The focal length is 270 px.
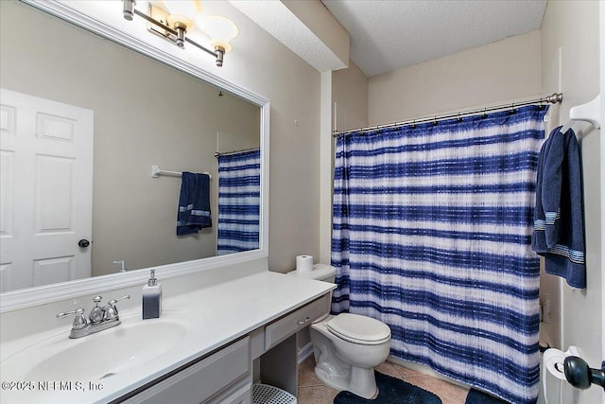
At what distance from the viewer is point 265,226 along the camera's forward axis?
1.80 metres

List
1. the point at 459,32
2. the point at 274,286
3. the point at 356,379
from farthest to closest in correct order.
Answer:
the point at 459,32 → the point at 356,379 → the point at 274,286

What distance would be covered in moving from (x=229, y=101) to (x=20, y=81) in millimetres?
874

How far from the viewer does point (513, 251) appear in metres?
1.62

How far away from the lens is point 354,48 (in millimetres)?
2504

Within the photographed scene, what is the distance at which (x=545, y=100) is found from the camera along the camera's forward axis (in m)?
1.53

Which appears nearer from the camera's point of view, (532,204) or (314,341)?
(532,204)

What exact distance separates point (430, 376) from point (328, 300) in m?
1.13

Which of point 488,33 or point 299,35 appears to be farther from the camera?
point 488,33

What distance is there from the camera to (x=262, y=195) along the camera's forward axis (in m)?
1.78

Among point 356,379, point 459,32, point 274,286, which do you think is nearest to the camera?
point 274,286

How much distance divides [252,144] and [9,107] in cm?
106

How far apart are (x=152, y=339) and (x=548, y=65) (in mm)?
2762

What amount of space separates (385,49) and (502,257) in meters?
1.99

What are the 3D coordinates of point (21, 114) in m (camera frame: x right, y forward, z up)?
(-0.93, 0.90, 0.29)

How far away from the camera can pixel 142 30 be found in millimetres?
1189

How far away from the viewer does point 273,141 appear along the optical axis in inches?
74.4

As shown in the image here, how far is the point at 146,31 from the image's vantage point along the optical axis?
3.95 ft

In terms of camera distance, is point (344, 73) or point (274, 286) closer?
point (274, 286)

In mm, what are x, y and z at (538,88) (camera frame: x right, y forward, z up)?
(1905, 2199, 916)

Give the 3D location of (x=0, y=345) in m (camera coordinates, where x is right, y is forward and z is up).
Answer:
(-0.91, 0.82, -0.43)

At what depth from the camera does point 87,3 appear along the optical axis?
1032 millimetres

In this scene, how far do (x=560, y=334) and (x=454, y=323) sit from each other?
1.72ft
